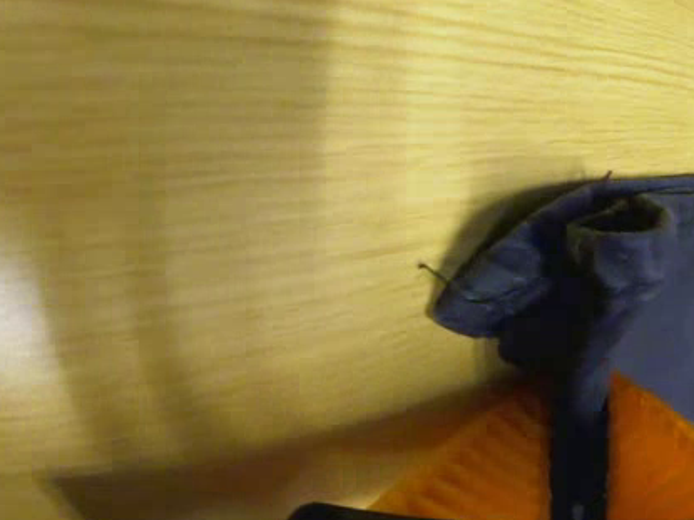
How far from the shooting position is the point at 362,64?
10.0 centimetres

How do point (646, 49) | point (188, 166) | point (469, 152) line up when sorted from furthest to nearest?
point (646, 49)
point (469, 152)
point (188, 166)

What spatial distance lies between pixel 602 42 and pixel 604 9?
0.014 meters

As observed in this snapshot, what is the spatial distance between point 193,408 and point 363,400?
3.8cm

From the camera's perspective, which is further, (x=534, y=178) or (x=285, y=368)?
(x=534, y=178)

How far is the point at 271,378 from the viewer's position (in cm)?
10.2

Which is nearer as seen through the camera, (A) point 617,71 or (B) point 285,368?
(B) point 285,368

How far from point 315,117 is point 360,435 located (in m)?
0.074

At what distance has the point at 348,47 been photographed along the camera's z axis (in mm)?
98

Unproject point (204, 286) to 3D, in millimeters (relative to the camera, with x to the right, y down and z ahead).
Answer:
(-26, 6, 93)

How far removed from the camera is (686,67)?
6.63 inches

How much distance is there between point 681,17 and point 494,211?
0.140m

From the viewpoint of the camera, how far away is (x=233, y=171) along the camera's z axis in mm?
92

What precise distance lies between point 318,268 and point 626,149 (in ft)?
0.375

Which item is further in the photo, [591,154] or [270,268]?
[591,154]

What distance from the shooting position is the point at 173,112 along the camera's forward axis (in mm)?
85

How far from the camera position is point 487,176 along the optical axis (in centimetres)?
12.2

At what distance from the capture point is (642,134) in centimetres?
15.6

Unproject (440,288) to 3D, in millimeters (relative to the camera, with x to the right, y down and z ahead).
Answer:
(21, 7, 120)

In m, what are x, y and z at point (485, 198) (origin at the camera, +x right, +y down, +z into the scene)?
(0.033, -0.017, 0.123)

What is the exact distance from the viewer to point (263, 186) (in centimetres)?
9.6

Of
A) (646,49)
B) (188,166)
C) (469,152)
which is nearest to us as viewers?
(188,166)
